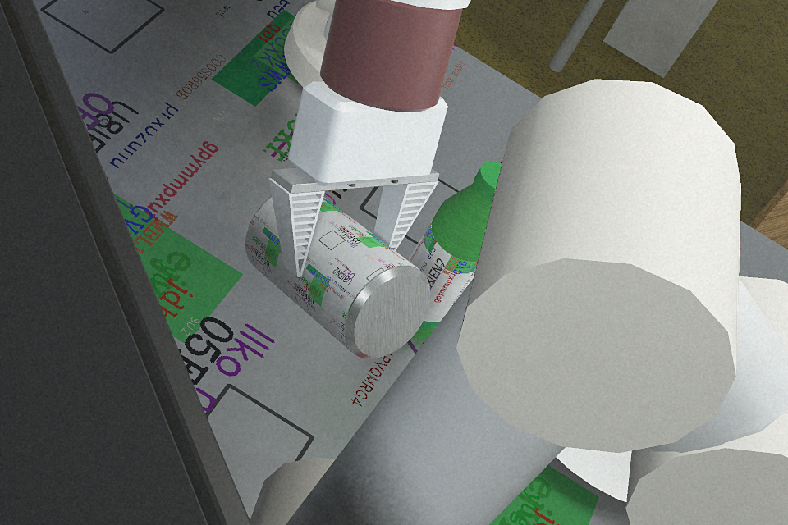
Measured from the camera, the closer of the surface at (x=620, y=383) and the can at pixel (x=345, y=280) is the surface at (x=620, y=383).
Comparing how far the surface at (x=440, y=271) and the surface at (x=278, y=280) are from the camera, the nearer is the surface at (x=278, y=280).
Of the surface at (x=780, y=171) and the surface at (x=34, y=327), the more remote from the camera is the surface at (x=780, y=171).
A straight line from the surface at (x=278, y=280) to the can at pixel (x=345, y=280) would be 6.8 centimeters long.
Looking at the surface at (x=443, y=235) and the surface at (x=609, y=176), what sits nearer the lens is the surface at (x=609, y=176).
